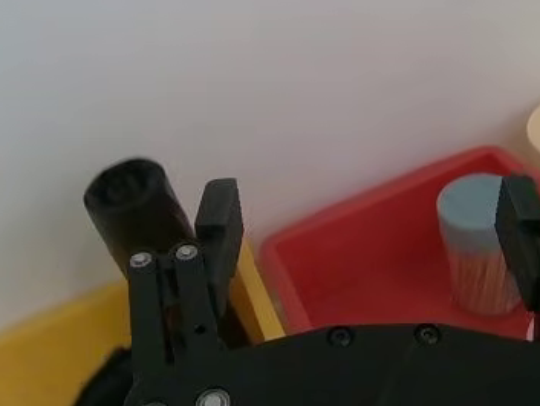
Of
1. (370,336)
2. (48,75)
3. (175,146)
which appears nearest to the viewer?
(370,336)

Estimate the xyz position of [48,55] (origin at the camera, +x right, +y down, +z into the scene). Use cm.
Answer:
(-11.2, -7.5, 31.6)

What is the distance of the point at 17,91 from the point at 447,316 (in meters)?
0.284

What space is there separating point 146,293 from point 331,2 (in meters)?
0.247

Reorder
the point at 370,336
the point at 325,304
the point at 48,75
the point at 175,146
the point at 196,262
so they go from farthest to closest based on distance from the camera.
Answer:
the point at 325,304
the point at 175,146
the point at 48,75
the point at 196,262
the point at 370,336

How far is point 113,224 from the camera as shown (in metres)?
0.300

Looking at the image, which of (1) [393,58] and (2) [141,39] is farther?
(1) [393,58]

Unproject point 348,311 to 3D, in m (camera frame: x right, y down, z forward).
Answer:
(0.053, 0.072, 0.409)

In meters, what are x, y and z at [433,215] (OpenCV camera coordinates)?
(0.114, 0.009, 0.412)

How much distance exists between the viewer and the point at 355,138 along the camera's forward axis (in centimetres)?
40.0

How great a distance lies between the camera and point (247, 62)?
35.0cm

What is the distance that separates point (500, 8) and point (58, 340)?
1.156 ft

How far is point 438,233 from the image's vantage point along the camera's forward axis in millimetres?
419

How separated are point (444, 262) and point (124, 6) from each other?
0.867 ft

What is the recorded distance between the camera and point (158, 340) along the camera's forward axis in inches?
5.60

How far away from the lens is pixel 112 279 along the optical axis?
39.3 cm

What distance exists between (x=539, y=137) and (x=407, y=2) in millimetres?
135

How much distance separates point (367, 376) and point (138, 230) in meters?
0.206

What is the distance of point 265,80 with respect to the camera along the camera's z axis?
359 millimetres

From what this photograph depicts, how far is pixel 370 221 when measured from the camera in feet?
1.318

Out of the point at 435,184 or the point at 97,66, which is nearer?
the point at 97,66

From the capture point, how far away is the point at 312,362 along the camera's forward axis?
0.118 metres

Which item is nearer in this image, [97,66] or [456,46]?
[97,66]
